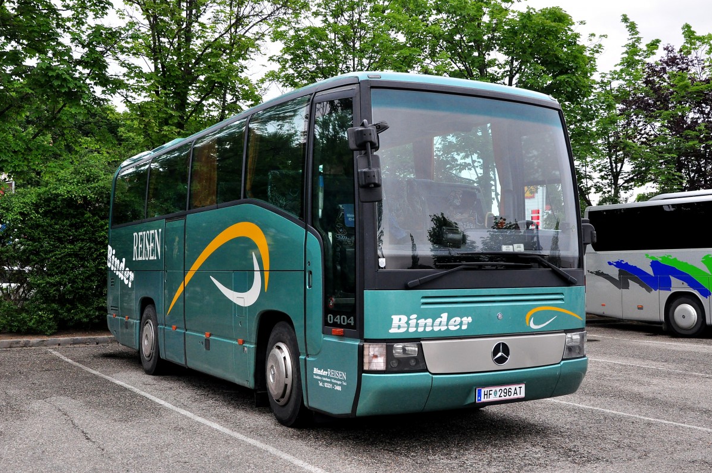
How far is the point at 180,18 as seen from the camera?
65.9 feet

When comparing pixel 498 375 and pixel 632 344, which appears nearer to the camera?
pixel 498 375

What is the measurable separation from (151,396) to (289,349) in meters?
2.95

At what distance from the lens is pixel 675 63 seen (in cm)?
2657

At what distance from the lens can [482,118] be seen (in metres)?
6.68

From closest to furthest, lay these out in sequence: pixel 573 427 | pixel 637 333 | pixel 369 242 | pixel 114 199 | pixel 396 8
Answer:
pixel 369 242, pixel 573 427, pixel 114 199, pixel 637 333, pixel 396 8

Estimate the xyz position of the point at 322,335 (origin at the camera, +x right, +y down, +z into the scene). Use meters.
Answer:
(-0.29, 0.86, 6.36)

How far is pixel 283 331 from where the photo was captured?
7.15m

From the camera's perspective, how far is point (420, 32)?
21162 millimetres

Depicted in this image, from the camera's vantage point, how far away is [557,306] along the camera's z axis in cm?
664

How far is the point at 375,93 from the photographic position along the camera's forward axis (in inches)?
245

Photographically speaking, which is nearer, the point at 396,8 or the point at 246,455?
the point at 246,455

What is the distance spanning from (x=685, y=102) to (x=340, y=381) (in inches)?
859

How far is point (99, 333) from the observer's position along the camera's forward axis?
1580 cm

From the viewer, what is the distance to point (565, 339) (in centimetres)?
665

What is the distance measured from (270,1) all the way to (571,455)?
1916 centimetres

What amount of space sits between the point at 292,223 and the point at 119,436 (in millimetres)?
2515

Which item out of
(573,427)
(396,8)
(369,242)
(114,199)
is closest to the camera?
(369,242)

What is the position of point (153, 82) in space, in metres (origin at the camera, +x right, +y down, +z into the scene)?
(-5.10, -3.88, 18.47)

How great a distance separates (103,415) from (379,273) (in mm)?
3717

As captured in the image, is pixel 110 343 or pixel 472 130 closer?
pixel 472 130

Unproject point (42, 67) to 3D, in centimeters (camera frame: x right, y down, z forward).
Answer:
(-607, -328, 1424)

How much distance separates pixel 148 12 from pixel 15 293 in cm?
874
